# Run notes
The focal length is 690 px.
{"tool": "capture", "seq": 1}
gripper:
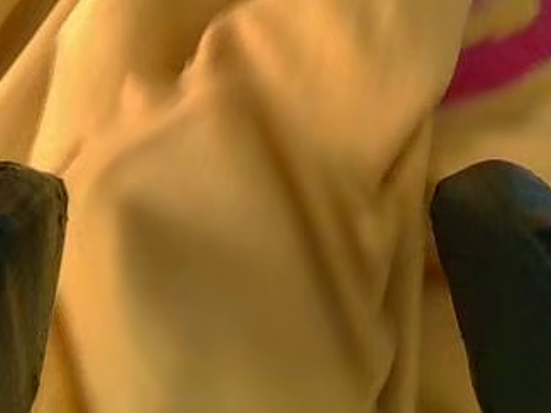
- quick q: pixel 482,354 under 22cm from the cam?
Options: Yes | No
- Yes
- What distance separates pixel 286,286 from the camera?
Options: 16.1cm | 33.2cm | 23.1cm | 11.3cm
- 11.3cm
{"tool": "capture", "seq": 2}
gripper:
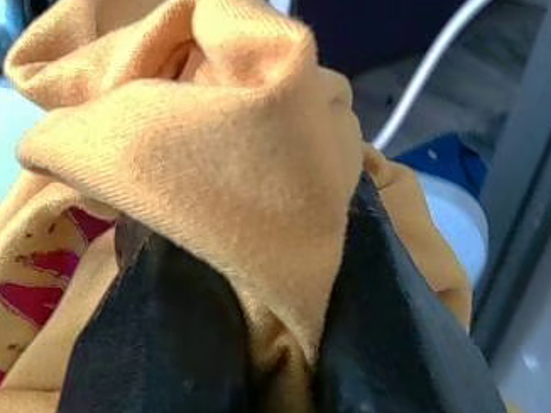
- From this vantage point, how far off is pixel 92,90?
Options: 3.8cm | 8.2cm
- 8.2cm
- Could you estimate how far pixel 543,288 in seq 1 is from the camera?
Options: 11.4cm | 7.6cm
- 7.6cm
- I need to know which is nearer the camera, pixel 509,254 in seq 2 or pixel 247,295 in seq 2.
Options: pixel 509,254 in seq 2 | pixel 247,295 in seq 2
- pixel 247,295 in seq 2
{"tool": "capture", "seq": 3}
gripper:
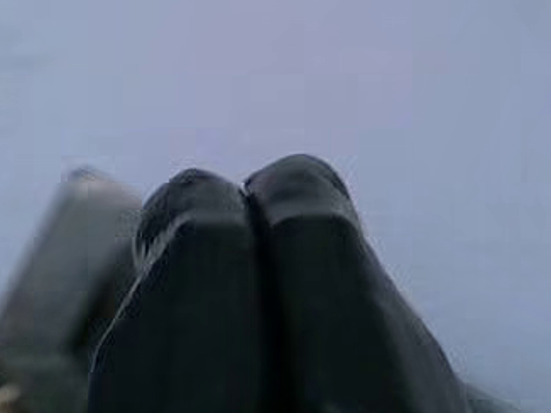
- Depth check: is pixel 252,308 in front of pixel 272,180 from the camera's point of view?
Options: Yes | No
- Yes
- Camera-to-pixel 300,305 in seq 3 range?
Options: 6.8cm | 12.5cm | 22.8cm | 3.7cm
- 6.8cm
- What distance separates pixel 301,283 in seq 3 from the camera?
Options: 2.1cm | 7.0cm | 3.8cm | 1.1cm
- 7.0cm
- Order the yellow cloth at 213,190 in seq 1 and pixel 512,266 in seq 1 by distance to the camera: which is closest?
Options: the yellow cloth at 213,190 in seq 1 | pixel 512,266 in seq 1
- pixel 512,266 in seq 1
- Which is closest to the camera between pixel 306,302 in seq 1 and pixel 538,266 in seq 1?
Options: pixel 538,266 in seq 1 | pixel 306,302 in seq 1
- pixel 538,266 in seq 1
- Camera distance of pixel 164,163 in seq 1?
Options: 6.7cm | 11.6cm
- 11.6cm
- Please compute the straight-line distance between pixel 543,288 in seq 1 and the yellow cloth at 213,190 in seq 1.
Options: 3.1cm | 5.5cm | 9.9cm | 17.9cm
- 5.5cm
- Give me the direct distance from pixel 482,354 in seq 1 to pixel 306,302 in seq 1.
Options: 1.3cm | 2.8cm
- 2.8cm
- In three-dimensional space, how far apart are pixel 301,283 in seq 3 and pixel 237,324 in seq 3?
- 0.8cm.
